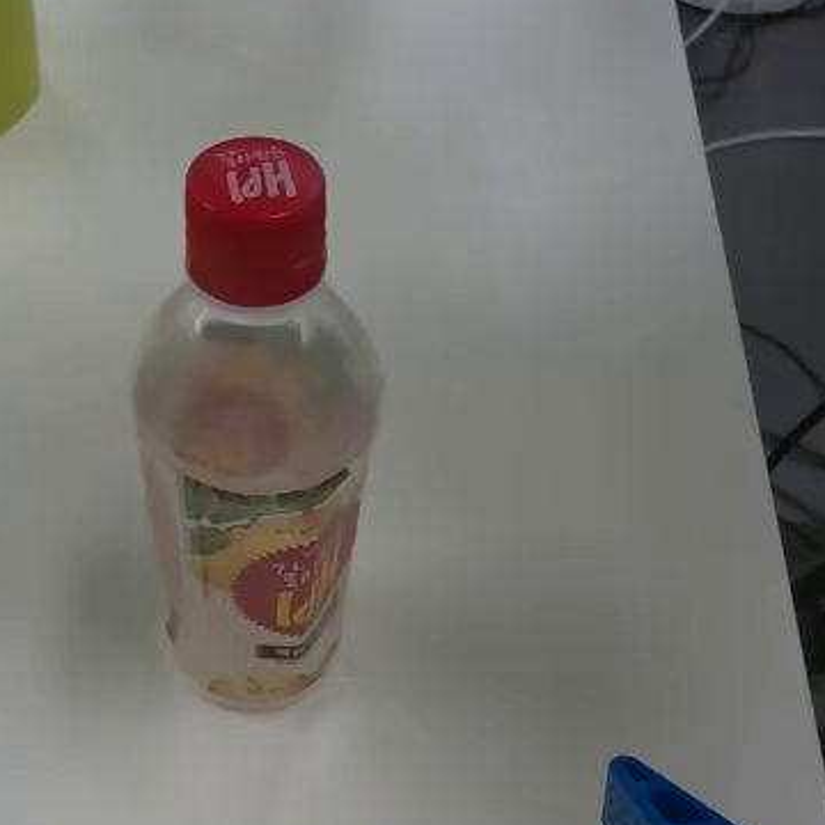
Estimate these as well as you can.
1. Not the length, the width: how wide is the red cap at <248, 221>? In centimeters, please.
2.9 centimeters
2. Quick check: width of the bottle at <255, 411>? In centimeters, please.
Looks like 6.0 centimeters.
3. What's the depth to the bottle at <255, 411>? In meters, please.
Approximately 0.213 meters.
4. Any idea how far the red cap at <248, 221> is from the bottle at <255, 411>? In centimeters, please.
Close to 4.7 centimeters.
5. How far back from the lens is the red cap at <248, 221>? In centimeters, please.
Depth: 18.0 centimeters.
